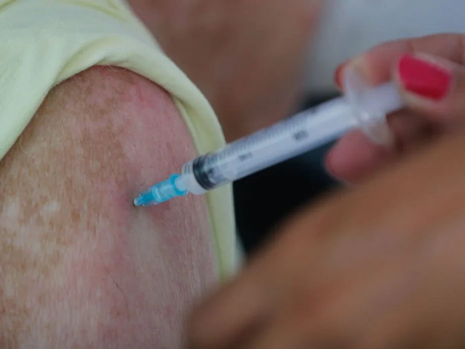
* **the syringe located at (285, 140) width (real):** 1.0 cm
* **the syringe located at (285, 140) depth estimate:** 18.6 cm
